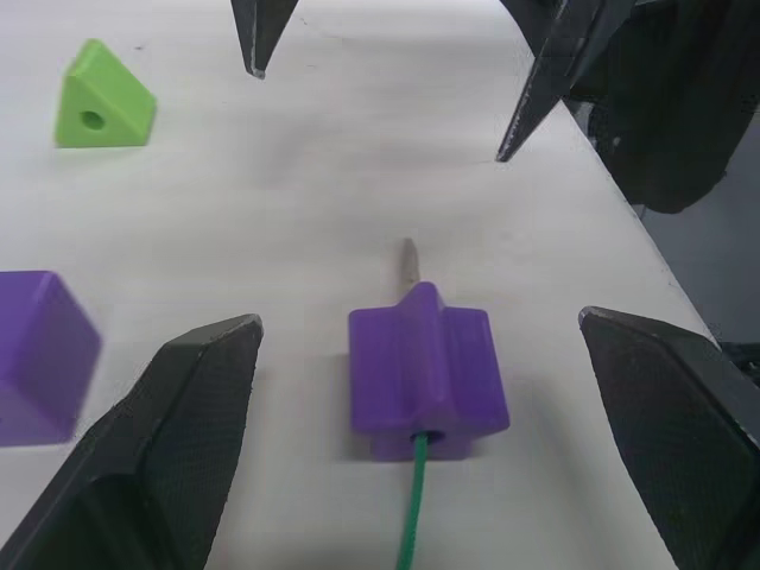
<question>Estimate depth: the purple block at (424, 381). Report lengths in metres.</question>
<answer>0.092 metres</answer>
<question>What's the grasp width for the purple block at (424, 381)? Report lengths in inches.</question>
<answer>1.2 inches</answer>
